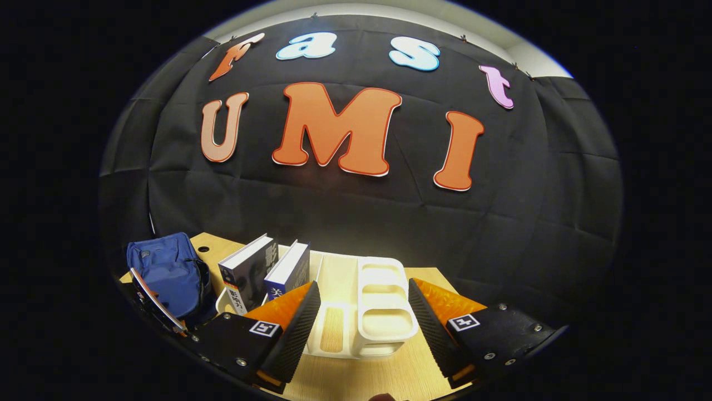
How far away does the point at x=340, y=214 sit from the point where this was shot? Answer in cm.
58.0
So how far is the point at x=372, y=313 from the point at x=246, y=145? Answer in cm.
65.2
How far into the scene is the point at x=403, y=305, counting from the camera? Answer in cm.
27.8
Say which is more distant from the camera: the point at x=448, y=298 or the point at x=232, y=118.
point at x=232, y=118
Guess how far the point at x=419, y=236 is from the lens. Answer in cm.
60.4
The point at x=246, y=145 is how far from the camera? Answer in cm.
50.2
